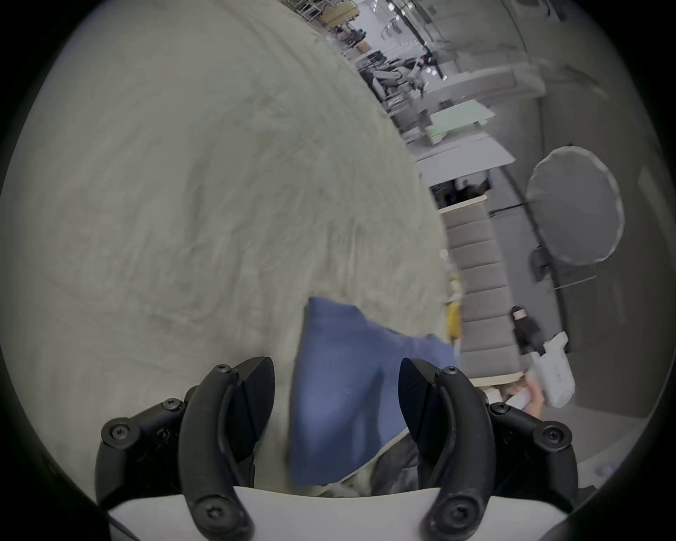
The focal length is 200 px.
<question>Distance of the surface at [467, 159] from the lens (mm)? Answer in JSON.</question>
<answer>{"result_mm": 2386}</answer>
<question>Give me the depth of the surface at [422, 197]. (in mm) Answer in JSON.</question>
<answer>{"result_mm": 802}</answer>
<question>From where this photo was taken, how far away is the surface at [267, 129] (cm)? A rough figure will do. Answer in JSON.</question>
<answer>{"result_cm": 16}</answer>
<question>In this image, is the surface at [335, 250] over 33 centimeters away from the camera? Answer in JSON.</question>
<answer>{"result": false}</answer>
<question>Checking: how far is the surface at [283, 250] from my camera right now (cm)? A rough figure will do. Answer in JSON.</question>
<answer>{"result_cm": 15}</answer>
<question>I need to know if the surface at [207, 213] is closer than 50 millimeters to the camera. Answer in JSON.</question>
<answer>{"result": false}</answer>
